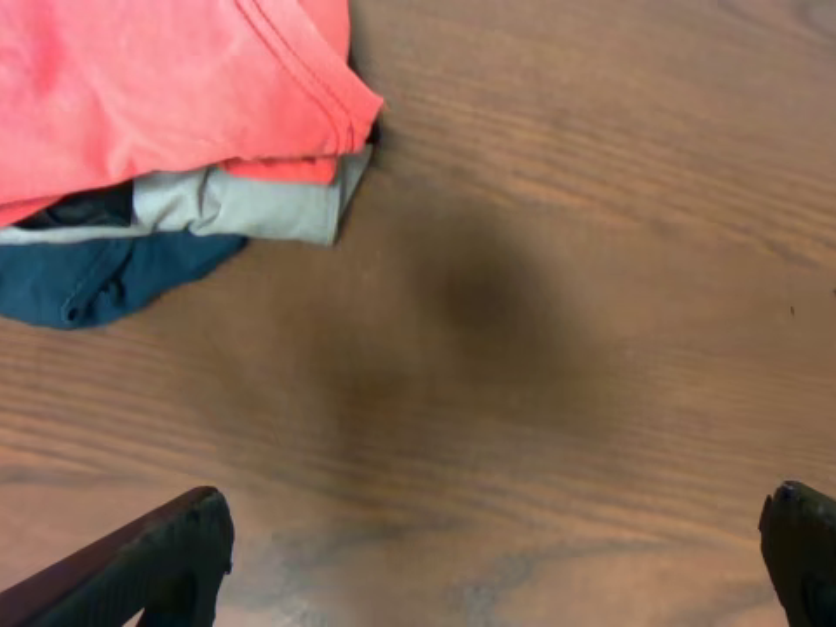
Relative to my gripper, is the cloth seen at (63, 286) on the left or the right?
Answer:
Left, I think.
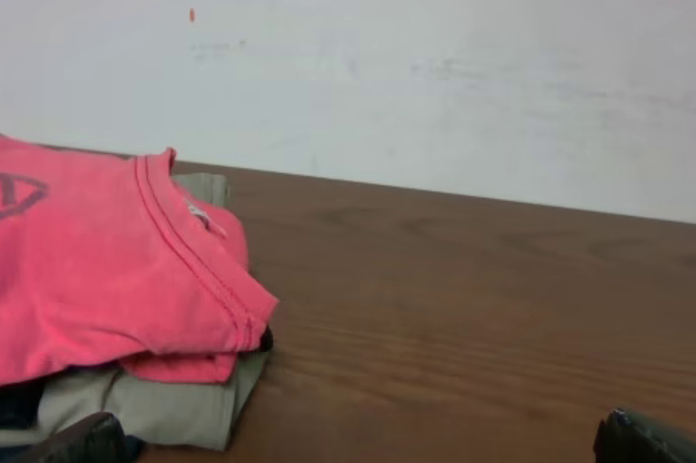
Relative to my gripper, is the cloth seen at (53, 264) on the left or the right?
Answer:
Left, I think.
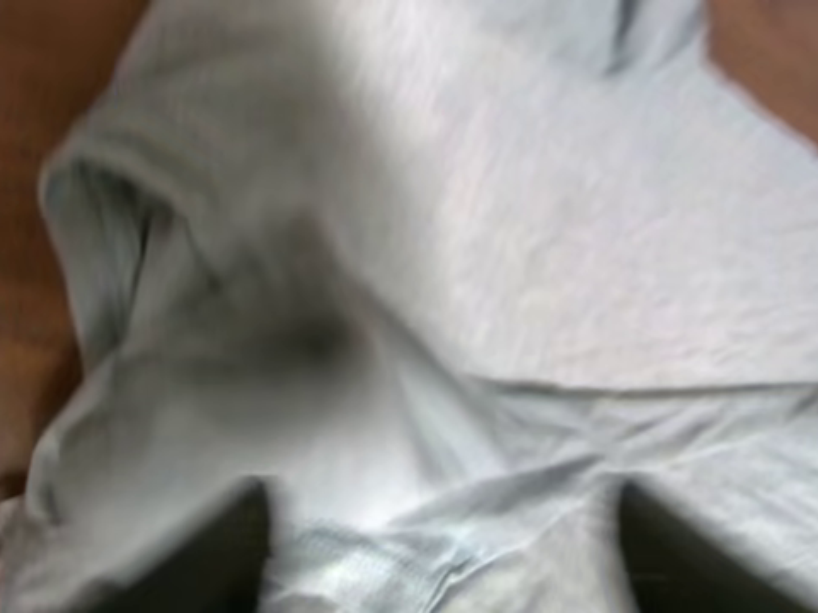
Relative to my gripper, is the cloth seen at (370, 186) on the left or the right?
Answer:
Left, I think.
